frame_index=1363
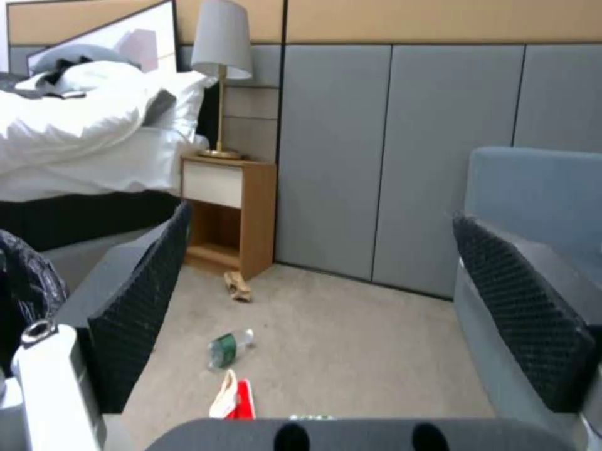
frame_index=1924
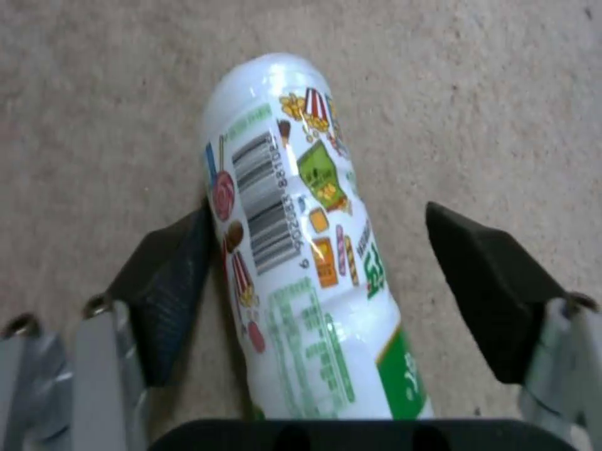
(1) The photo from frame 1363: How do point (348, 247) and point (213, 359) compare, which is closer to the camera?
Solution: Point (213, 359).
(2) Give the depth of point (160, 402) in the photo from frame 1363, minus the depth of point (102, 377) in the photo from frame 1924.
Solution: 0.7 metres.
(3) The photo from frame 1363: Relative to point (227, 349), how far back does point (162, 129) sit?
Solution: 0.5 metres.
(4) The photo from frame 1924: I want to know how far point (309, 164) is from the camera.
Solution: 0.1 metres.
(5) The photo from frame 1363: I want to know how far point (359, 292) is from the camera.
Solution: 1.5 metres.
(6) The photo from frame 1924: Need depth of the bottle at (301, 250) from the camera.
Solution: 0.1 metres.
